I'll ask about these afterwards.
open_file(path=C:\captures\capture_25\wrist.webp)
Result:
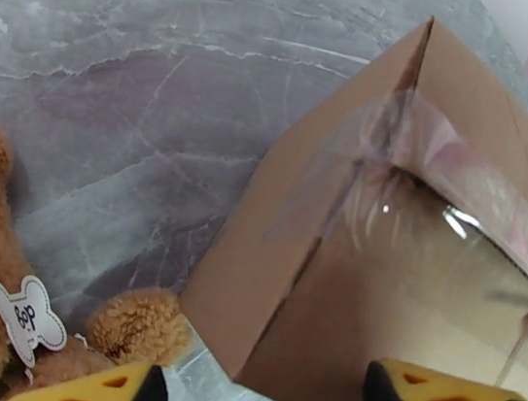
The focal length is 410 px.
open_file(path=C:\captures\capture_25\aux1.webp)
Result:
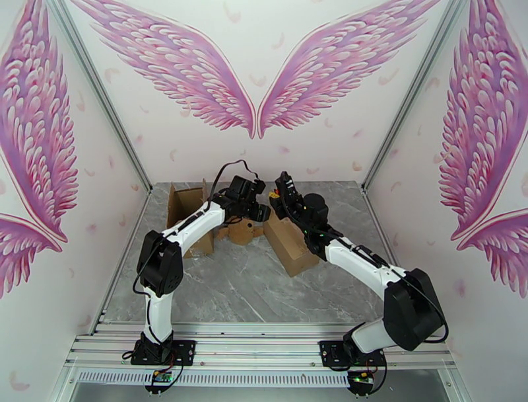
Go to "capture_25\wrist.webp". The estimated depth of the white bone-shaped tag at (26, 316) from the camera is 0.141 m.
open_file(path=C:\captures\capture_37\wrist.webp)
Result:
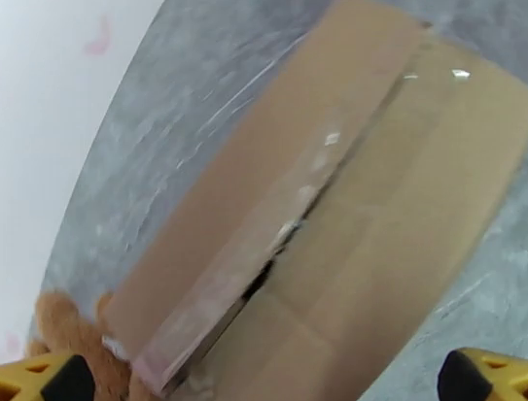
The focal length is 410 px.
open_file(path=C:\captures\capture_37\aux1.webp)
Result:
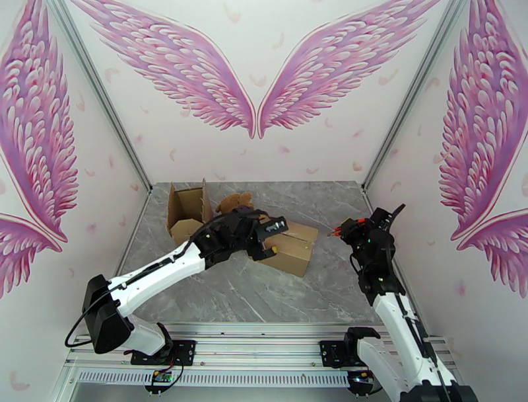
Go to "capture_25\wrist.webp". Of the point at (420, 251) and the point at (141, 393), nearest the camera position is the point at (141, 393).
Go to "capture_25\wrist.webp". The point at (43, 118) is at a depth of 0.234 m.
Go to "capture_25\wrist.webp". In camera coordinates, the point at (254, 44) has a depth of 0.299 m.
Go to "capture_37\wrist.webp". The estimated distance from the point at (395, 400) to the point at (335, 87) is 0.242 m.
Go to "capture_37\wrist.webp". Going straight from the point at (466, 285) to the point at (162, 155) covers 0.365 m.
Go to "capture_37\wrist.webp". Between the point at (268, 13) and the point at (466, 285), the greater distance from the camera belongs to the point at (268, 13).
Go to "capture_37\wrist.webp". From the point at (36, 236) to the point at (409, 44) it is 0.541 m.
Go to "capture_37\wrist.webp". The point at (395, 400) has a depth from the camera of 0.282 m.
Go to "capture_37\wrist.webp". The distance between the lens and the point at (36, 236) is 0.520 m.
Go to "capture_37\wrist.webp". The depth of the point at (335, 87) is 0.192 m.
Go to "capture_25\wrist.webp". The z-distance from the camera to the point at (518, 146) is 0.133 m.
